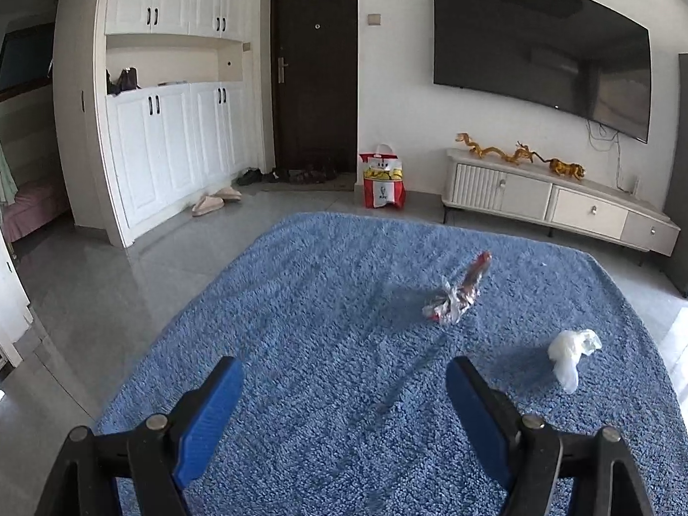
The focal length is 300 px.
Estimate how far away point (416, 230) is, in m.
0.480
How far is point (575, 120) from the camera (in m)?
1.306
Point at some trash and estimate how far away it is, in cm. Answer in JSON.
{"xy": [567, 345], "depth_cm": 21.9}
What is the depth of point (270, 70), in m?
2.271
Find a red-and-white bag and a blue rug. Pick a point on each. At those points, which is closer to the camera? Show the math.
Red-and-white bag: at (383, 180), depth ≈ 174.3 cm
Blue rug: at (344, 464), depth ≈ 18.0 cm
Depths: 18.0 < 174.3
Closer: blue rug
